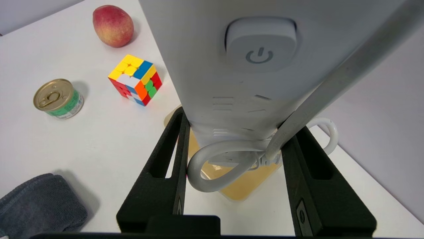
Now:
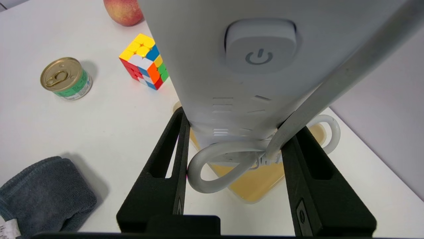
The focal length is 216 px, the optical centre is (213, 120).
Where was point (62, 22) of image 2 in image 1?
[55, 46]
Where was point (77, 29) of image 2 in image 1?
[68, 51]
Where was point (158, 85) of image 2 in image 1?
[146, 102]
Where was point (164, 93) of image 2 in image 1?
[153, 108]
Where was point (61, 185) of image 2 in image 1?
[52, 201]
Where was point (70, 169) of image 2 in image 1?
[61, 185]
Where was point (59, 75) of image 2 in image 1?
[51, 95]
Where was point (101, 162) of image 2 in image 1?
[92, 177]
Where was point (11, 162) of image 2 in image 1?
[3, 181]
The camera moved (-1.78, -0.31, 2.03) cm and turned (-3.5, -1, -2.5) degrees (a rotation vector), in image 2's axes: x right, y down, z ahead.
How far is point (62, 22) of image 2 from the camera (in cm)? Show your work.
Match in image 1: (55, 46)
Lens distortion: small
Without the rotation = (55, 46) rotated by (3.5, 1, 2.5) degrees = (61, 25)
Parallax in y = 25 - 22 = 3 px, too small to triangulate
Depth by eye: about 44.2 cm
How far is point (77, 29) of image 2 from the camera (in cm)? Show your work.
Match in image 1: (68, 51)
Lens distortion: small
Without the rotation = (68, 51) rotated by (3.5, 1, 2.5) degrees = (74, 31)
Parallax in x = 74 - 77 = -3 px, too small to triangulate
Depth by eye: about 43.3 cm
